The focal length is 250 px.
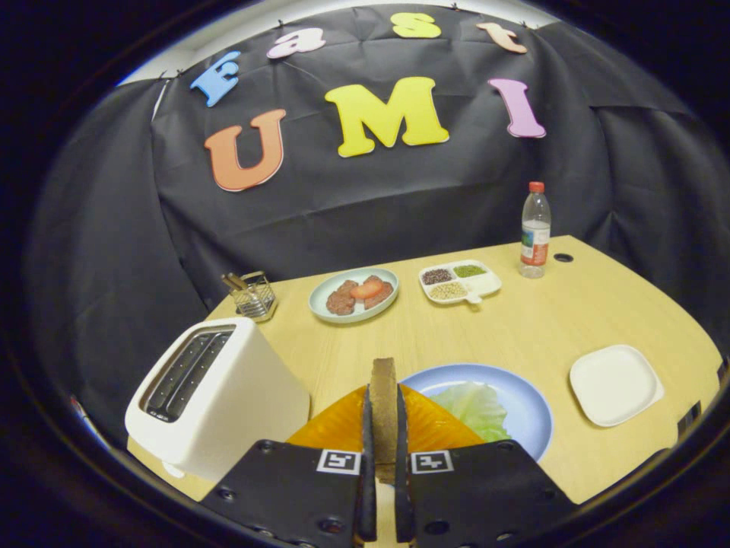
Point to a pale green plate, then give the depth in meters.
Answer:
[320, 304], 0.536 meters

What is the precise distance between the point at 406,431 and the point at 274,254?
2.655 ft

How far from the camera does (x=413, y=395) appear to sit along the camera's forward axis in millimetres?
119

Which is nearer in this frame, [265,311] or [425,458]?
[425,458]

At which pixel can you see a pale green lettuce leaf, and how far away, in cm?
(474, 407), 21.5 cm

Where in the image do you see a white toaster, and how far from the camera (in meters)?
[220,399], 0.133 meters

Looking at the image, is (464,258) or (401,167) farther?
(401,167)

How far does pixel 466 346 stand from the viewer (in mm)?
334

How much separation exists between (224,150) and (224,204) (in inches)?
9.19

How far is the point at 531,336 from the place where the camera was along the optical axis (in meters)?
0.306

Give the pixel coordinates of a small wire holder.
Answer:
(255, 297)

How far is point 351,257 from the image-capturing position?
0.807m

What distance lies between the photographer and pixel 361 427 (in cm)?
8.8

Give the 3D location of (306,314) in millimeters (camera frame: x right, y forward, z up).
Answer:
(-131, 528, -102)

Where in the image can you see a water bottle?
(535, 232)

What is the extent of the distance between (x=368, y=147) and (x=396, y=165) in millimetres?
112

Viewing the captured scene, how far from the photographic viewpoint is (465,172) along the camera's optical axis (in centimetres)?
67.1

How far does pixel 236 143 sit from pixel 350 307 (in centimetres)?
75.3

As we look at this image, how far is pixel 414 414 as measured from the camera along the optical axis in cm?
9.8

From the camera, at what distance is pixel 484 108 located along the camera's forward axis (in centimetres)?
55.3

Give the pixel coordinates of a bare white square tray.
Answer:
(615, 384)

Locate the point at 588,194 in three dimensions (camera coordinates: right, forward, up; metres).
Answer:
(0.862, 0.597, 0.377)

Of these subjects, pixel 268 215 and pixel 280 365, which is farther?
pixel 268 215
